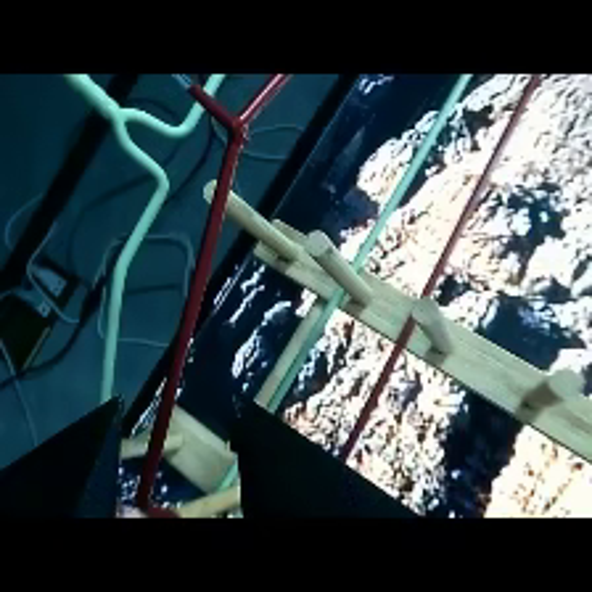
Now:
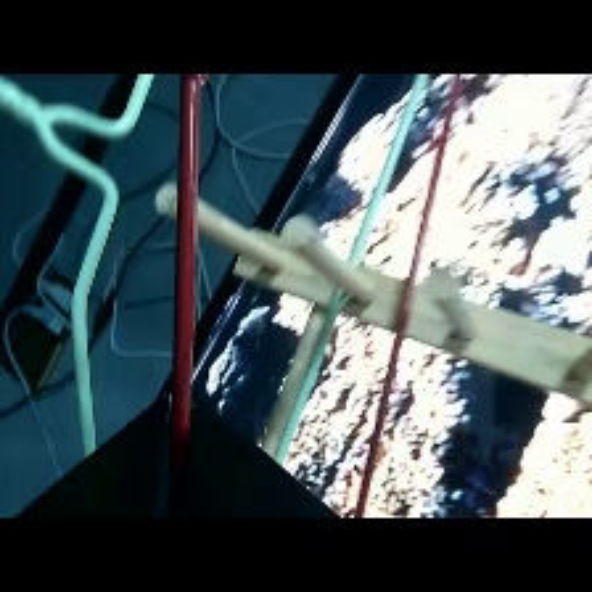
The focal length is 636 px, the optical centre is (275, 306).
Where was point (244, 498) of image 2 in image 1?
on the gripper
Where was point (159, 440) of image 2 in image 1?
on the gripper
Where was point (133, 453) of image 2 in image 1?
on the gripper
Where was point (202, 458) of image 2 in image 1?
on the gripper
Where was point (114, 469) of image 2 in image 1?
on the gripper
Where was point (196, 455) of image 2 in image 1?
on the gripper
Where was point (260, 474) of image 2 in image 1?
on the gripper
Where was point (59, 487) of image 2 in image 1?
on the gripper
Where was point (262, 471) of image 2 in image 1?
on the gripper
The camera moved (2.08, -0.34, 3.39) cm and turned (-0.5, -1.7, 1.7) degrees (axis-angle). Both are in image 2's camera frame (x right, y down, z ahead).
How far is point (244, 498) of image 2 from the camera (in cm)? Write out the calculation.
Same point in image 1: it moves with the camera, so can't triangulate
Estimated depth ≈ 10.5 cm
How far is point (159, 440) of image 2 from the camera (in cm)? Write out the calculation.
Same point in image 1: it moves with the camera, so can't triangulate
Estimated depth ≈ 12.9 cm
